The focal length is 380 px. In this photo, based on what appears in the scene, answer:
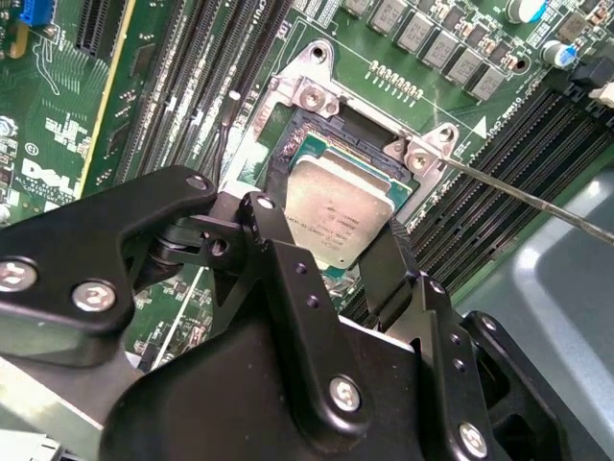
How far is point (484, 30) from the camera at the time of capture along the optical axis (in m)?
0.123

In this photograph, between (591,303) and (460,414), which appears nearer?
(460,414)

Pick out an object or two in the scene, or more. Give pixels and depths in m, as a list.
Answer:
- thin lever (519, 195): 0.104 m

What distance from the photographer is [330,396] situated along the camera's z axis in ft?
0.201

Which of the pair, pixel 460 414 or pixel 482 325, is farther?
pixel 482 325

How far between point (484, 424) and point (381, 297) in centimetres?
6.4

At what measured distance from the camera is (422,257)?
17.2 cm

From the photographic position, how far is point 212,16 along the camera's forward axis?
123 mm

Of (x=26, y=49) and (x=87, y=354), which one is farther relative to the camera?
(x=26, y=49)

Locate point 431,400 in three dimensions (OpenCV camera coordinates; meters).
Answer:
(0.026, 0.035, 0.077)

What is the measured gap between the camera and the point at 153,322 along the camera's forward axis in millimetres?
203

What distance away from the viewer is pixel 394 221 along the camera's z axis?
0.153 meters

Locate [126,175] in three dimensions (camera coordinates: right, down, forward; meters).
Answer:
(-0.072, -0.021, 0.152)

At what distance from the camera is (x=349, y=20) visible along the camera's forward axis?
124 millimetres

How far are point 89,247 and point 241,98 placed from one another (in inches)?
3.34

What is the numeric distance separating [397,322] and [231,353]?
0.066 metres

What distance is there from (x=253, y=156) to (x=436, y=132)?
7.0cm

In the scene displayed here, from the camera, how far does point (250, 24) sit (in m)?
0.124
